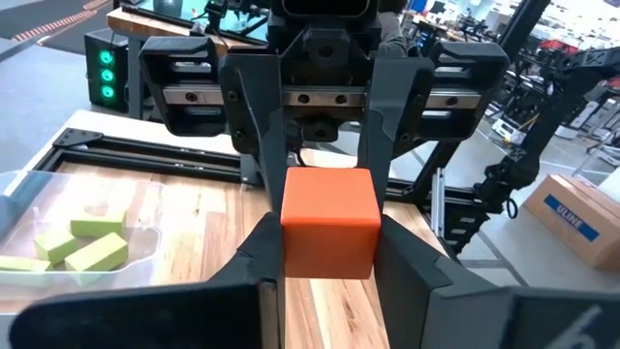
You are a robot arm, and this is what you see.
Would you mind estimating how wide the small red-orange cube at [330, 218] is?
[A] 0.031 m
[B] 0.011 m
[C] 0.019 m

A

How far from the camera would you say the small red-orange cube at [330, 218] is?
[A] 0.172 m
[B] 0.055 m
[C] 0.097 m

C

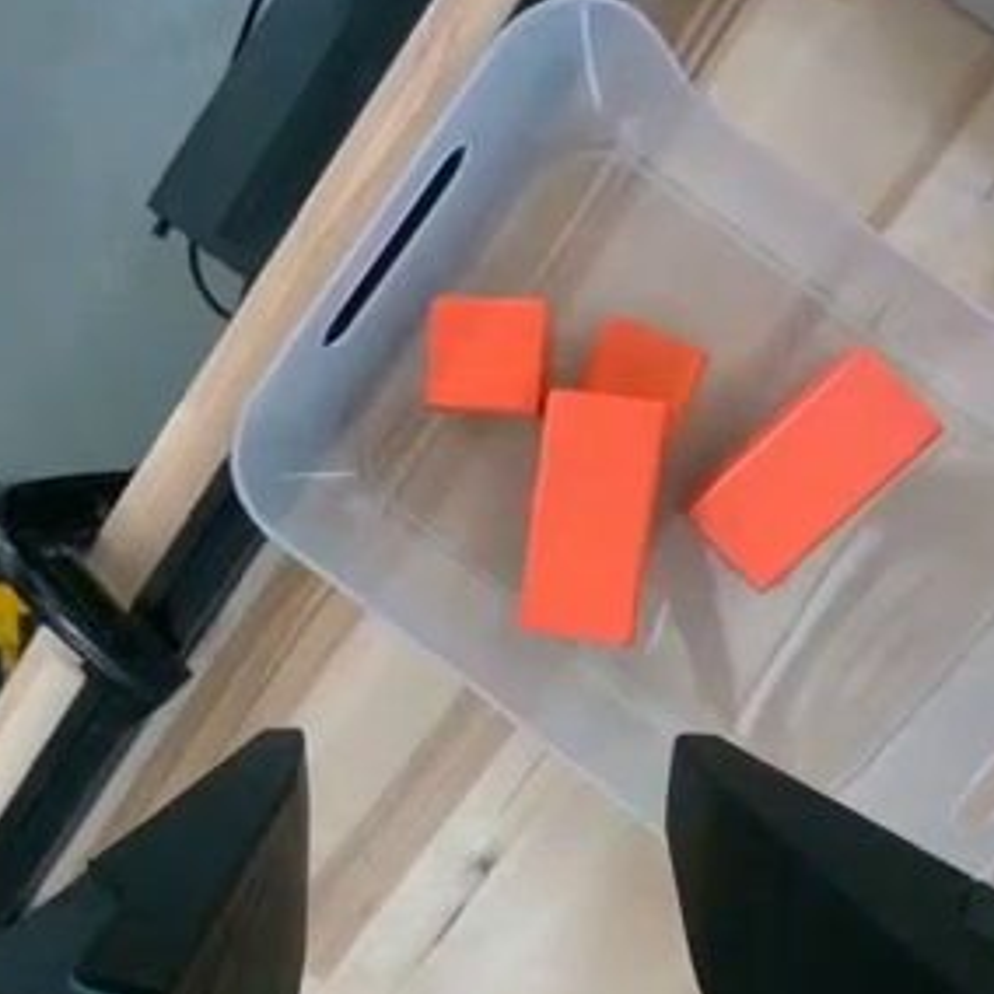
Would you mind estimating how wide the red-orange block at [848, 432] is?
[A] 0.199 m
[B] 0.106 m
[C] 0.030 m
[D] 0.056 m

C

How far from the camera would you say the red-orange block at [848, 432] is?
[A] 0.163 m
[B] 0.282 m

B

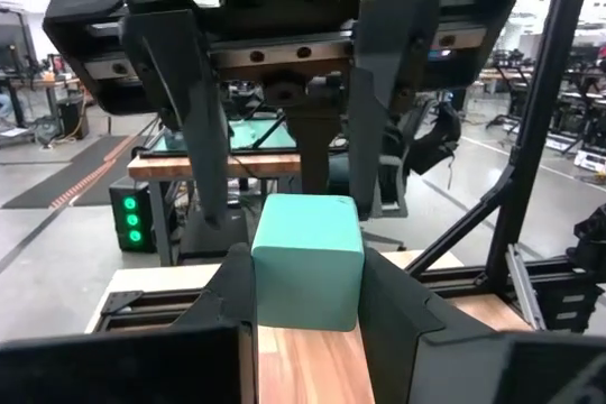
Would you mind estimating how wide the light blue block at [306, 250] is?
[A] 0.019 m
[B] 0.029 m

B

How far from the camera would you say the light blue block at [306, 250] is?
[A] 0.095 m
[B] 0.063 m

A

